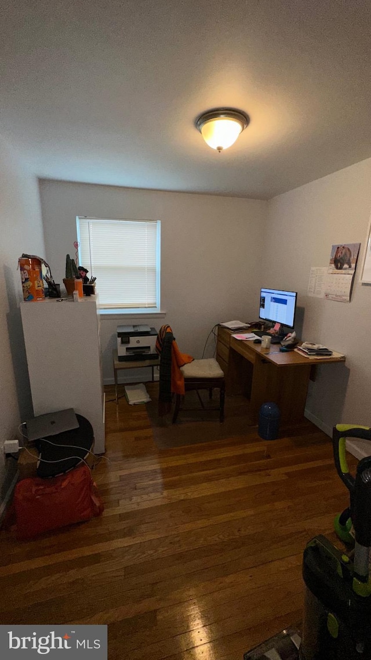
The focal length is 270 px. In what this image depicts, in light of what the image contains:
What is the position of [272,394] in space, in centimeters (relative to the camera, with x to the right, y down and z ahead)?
(85, 63, 263)

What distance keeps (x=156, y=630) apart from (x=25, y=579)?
69 cm

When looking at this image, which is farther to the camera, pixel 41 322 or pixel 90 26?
pixel 41 322

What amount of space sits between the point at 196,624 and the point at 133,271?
3.05 metres

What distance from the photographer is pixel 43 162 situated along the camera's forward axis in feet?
7.52

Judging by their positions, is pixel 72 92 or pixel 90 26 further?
pixel 72 92

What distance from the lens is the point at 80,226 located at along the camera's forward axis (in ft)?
10.0

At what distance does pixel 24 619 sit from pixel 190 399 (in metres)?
2.14

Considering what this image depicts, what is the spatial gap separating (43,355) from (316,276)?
249cm

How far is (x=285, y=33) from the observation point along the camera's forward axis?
0.98 m

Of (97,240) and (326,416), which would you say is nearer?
(326,416)

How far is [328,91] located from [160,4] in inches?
34.3

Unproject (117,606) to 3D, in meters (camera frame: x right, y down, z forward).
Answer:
(-0.31, 1.28, 1.24)

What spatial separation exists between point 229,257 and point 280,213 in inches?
30.4

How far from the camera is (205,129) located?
158cm

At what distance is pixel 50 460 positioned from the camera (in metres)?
1.64

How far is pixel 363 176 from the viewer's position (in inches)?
82.4

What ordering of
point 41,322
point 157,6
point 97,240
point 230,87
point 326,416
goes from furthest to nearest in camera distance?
1. point 97,240
2. point 326,416
3. point 41,322
4. point 230,87
5. point 157,6

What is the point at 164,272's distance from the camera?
3336mm

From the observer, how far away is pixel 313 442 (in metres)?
2.44

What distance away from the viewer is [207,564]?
1.43 metres

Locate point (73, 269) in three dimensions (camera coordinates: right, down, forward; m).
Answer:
(-0.88, -0.47, 2.09)

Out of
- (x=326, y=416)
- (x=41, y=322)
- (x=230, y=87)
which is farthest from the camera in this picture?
(x=326, y=416)
